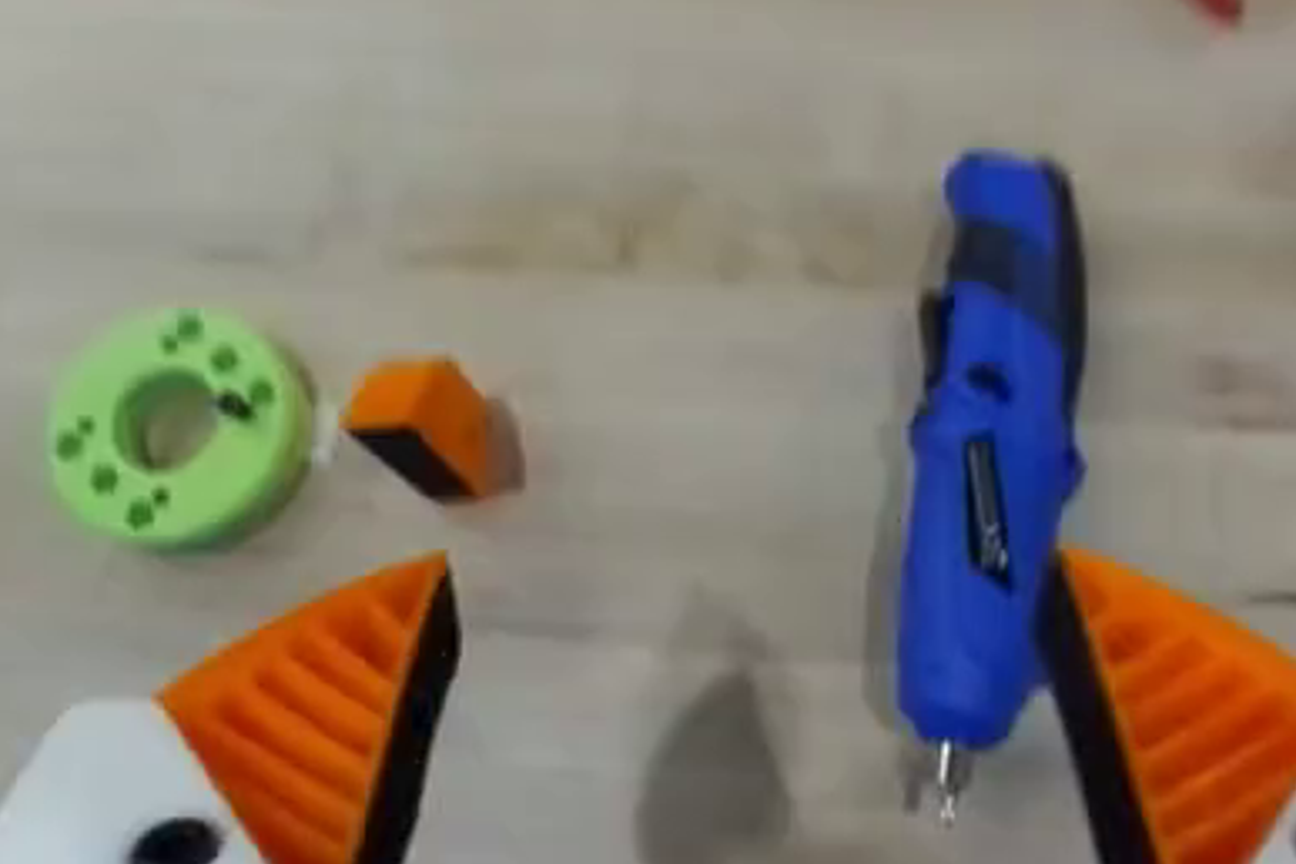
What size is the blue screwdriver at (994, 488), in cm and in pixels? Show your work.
Actual size ≈ 19.8 cm
Opposite edges: (975, 750), (1019, 159)
Size in pixels = √((1019 - 975)² + (750 - 159)²) = 593 px
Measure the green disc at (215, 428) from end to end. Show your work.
Actual size ≈ 9.1 cm
Opposite edges: (48, 428), (309, 428)
Size in pixels = 309 - 48 = 261 px
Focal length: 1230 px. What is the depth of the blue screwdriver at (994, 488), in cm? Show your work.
Depth = focal length · actual size / size in pixels = 1230 · 19.8 / 593 = 41.1 cm
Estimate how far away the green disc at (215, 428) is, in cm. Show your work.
Depth = focal length · actual size / size in pixels = 1230 · 9.1 / 261 = 42.9 cm
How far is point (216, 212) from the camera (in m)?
0.47
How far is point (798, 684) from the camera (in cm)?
40.6
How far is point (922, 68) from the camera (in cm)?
46.8
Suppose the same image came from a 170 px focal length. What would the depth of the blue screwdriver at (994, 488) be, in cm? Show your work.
Depth = focal length · actual size / size in pixels = 170 · 19.8 / 593 = 5.7 cm
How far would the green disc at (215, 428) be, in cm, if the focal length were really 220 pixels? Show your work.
Depth = focal length · actual size / size in pixels = 220 · 9.1 / 261 = 7.7 cm
